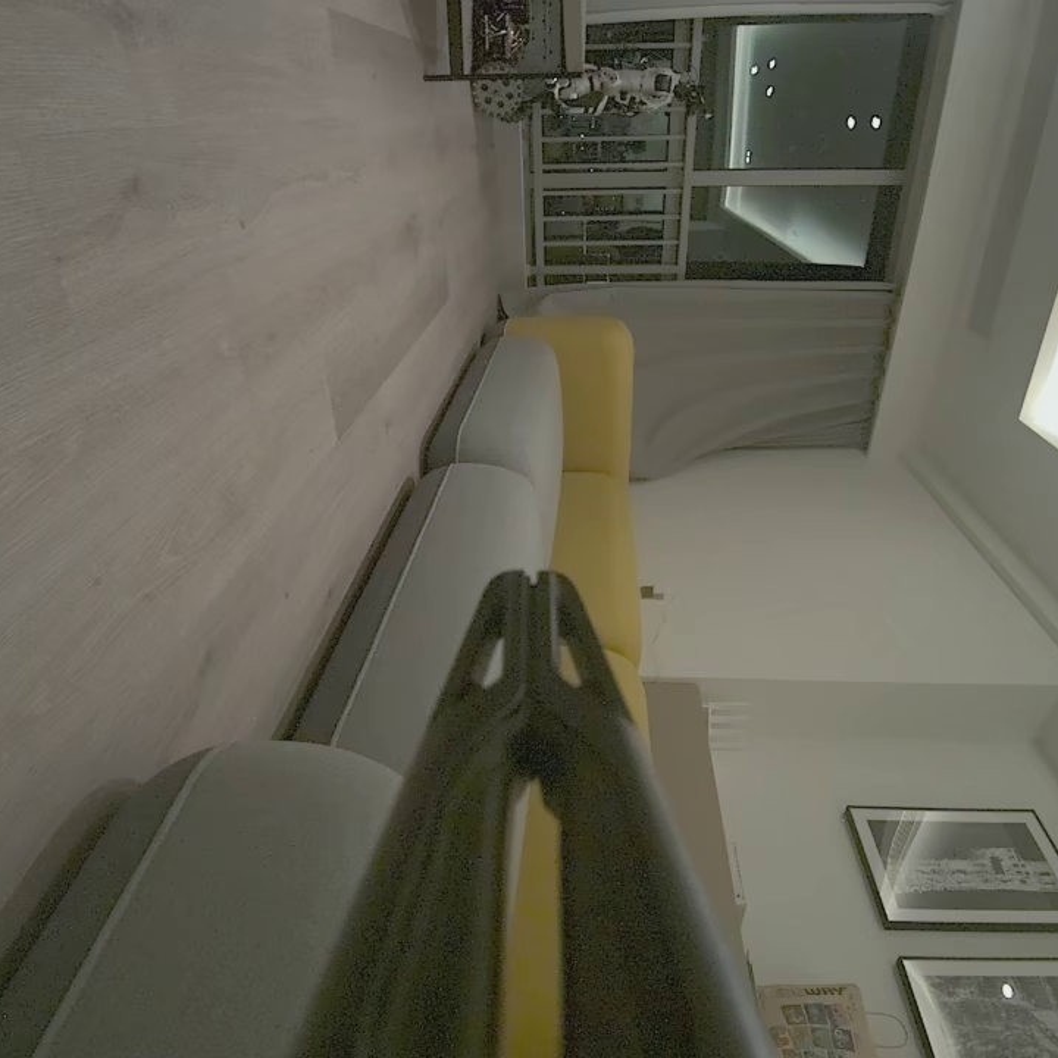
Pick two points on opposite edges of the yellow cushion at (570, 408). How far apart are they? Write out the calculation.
Actual size ≈ 65.0 cm
Endpoints: (570, 318), (570, 470)
Apparent size = 470 − 318 = 152 px
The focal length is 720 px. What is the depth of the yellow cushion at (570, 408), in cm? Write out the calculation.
Distance from the camera = focal length × actual size ÷ apparent size = 720 × 65.0 ÷ 152 = 307.9 cm
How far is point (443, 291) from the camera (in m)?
2.330
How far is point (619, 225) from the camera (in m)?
3.813
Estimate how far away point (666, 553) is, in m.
3.166
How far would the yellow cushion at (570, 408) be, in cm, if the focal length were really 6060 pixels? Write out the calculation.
Distance from the camera = focal length × actual size ÷ apparent size = 6060 × 65.0 ÷ 152 = 2591.4 cm
